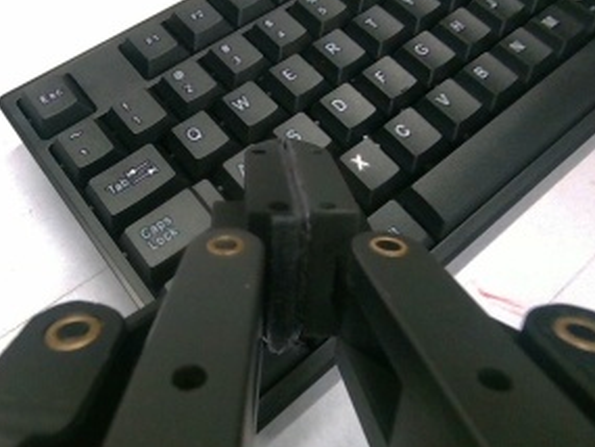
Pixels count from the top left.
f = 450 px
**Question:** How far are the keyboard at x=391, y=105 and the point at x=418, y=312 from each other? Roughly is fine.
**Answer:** 0.10 m

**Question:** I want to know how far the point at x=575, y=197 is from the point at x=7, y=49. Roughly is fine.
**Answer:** 0.21 m

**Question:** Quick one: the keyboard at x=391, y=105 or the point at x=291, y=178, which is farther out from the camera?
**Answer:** The keyboard at x=391, y=105

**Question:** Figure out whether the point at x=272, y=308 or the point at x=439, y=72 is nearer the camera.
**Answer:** The point at x=272, y=308

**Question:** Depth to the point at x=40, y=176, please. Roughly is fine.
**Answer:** 0.14 m

